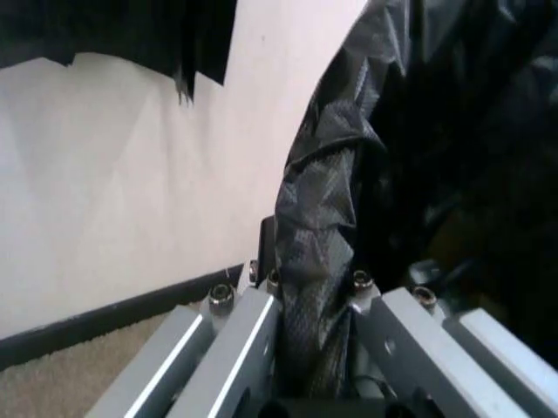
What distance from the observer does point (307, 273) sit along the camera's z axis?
9.3cm

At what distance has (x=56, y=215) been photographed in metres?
0.406

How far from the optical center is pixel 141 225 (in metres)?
0.495

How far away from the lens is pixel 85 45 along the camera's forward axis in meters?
0.316

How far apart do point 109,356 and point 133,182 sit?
26.6 centimetres

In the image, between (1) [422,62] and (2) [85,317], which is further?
(2) [85,317]

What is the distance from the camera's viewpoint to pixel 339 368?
8.8 centimetres

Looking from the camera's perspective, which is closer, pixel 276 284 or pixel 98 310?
pixel 276 284

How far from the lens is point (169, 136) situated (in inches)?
17.70

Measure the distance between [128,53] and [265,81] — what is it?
22.6 cm

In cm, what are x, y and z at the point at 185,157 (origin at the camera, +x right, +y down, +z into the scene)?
(-15.7, -7.1, 48.2)

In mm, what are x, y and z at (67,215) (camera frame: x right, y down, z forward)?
(-312, 4, 415)

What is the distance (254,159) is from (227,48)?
0.218 m

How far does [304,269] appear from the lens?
94mm

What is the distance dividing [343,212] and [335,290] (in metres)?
0.021

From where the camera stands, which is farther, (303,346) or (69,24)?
(69,24)

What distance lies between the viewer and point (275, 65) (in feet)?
1.635
